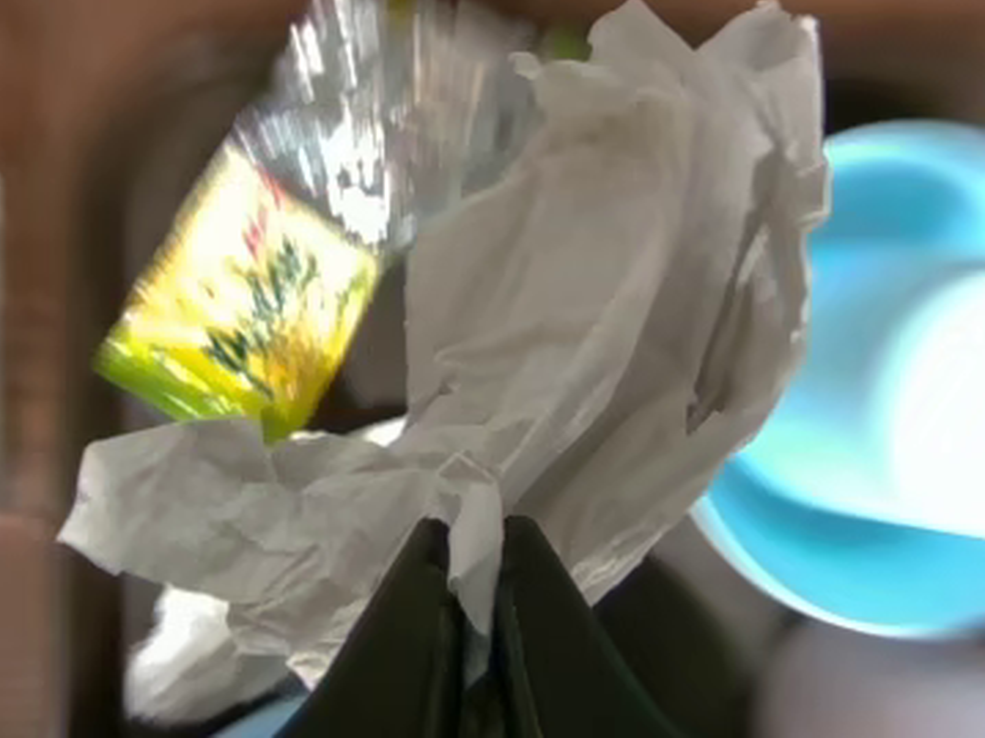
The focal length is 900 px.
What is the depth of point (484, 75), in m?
0.242
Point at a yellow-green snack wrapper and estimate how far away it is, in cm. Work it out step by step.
Location: (226, 344)
Edges: (157, 255), (338, 364)
Apparent size = √((338 − 157)² + (364 − 255)²) = 211 px
Actual size ≈ 5.8 cm
Distance from the camera = focal length × actual size / apparent size = 900 × 5.8 / 211 = 24.7 cm
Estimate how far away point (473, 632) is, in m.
0.070
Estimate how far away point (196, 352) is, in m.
0.243
